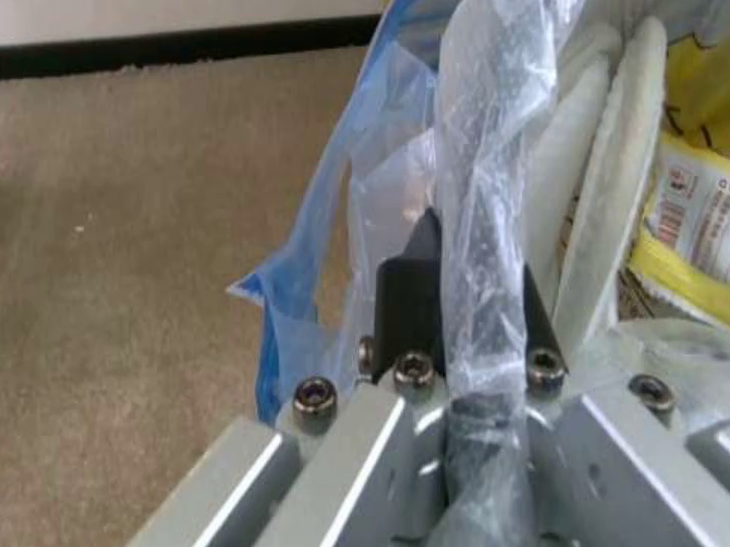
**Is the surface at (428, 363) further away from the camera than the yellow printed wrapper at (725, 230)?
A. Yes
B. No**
B

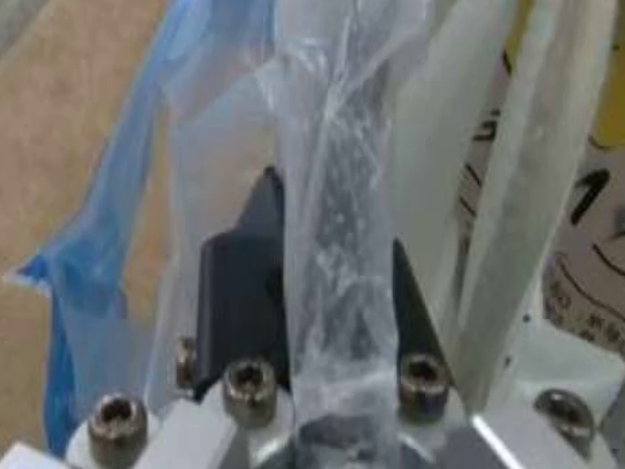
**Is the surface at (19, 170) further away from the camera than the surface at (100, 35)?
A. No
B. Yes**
A

